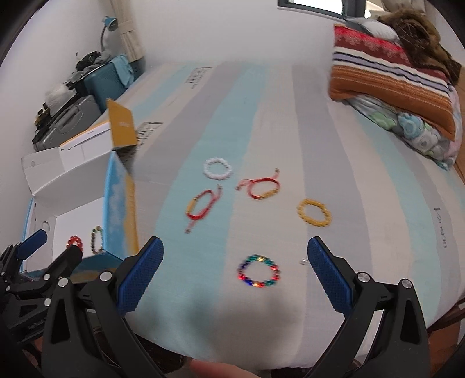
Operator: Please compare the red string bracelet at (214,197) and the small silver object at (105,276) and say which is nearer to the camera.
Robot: the small silver object
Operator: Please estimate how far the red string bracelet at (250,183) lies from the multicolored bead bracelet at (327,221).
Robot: approximately 18.5 centimeters
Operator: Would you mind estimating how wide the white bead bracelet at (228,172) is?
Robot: approximately 6.7 centimeters
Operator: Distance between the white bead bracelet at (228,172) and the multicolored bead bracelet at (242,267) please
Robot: approximately 21.2 centimeters
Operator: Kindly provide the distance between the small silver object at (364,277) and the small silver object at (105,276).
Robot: approximately 12.5 centimeters
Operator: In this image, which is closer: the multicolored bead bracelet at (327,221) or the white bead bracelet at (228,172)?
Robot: the multicolored bead bracelet
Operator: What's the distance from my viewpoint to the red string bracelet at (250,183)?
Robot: approximately 39.0 centimeters
